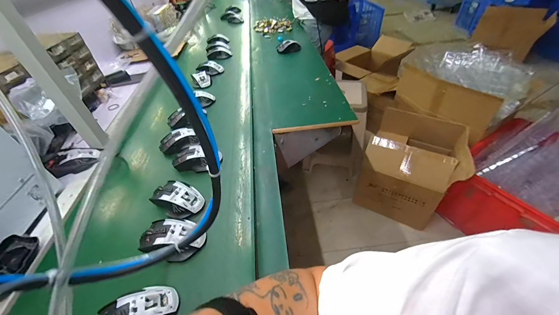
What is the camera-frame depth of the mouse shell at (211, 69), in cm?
98.4
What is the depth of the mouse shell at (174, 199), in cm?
50.5
